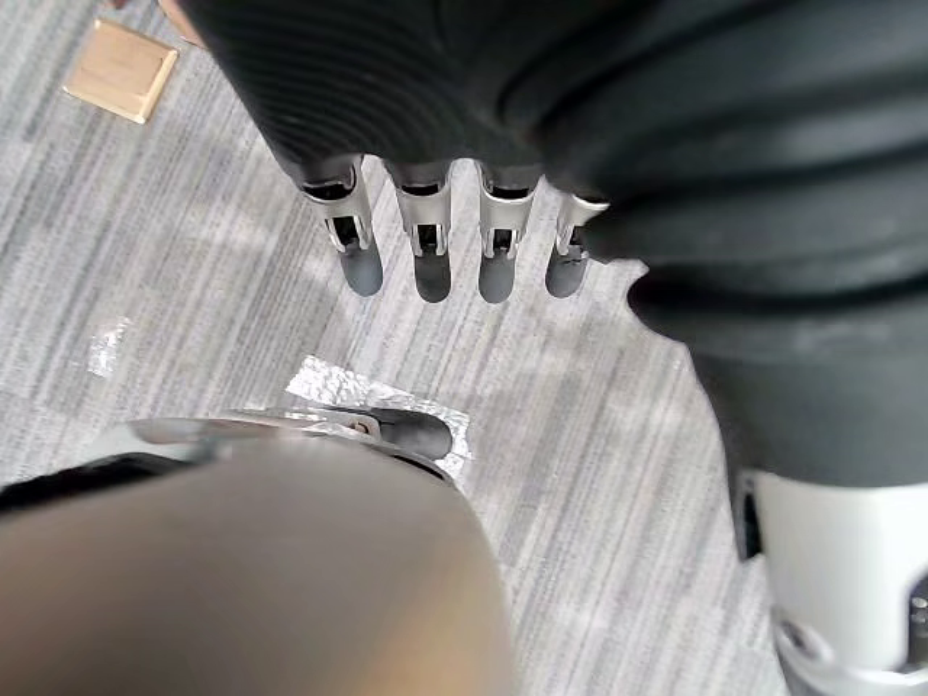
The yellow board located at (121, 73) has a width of 11 centimetres.
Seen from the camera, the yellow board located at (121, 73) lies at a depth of 55 centimetres.
